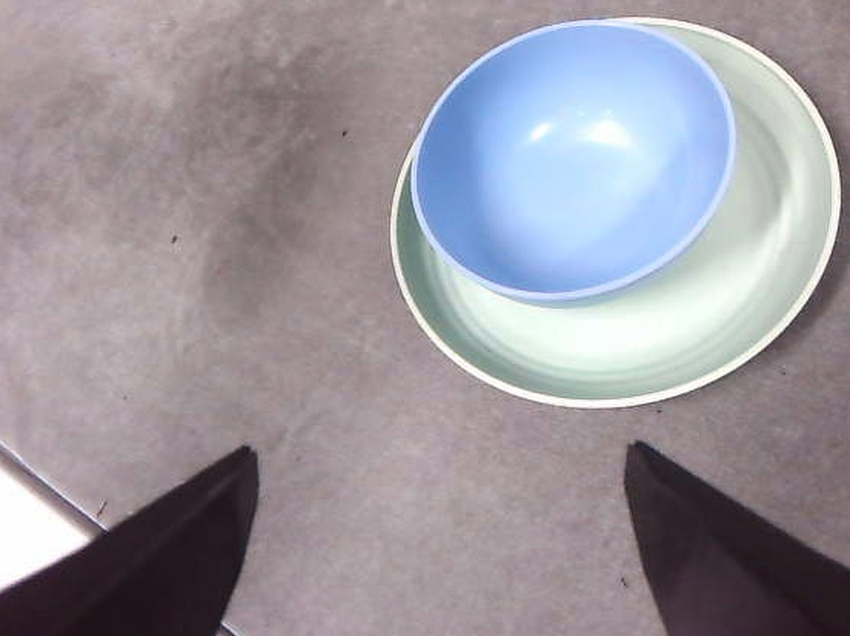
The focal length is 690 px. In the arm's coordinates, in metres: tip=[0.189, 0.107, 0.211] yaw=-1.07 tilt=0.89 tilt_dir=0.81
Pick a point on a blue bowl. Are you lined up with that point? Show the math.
Blue bowl: pixel (574, 159)
Where the gripper would land if it went straight down: (600, 570)
Offset right in the image ≈ 0.007 m (as if seen from straight overhead; perspective puts the point's pixel left of the landing spot)
Offset up in the image ≈ 0.196 m
Image right, in the arm's axes = (cos(yaw), sin(yaw)) = (cos(-1.07), sin(-1.07)) = (0.480, -0.877)
Image up, in the arm's axes = (-sin(yaw), cos(yaw)) = (0.877, 0.480)
Move = offset right × image right + offset up × image up = 0.007 × (0.480, -0.877) + 0.196 × (0.877, 0.480) = (0.175, 0.088) m
Goal = tip + move = (0.189, 0.107) + (0.175, 0.088) = (0.364, 0.195) m
Distance to move = √(0.175² + 0.088²) = 0.196 m
Lined up (within 0.02 m)? 0.196 ≥ 0.02, so no
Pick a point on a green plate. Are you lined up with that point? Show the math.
Green plate: pixel (752, 318)
Where the gripper would land if it went straight down: (600, 570)
Offset right in the image ≈ 0.073 m
Offset up in the image ≈ 0.096 m
Image right, in the arm's axes = (cos(yaw), sin(yaw)) = (cos(-1.07), sin(-1.07)) = (0.480, -0.877)
Image up, in the arm's axes = (-sin(yaw), cos(yaw)) = (0.877, 0.480)
Move = offset right × image right + offset up × image up = 0.073 × (0.480, -0.877) + 0.096 × (0.877, 0.480) = (0.119, -0.018) m
Goal = tip + move = (0.189, 0.107) + (0.119, -0.018) = (0.308, 0.089) m
Distance to move = √(0.119² + (-0.018)²) = 0.120 m
Lined up (within 0.02 m)? 0.120 ≥ 0.02, so no
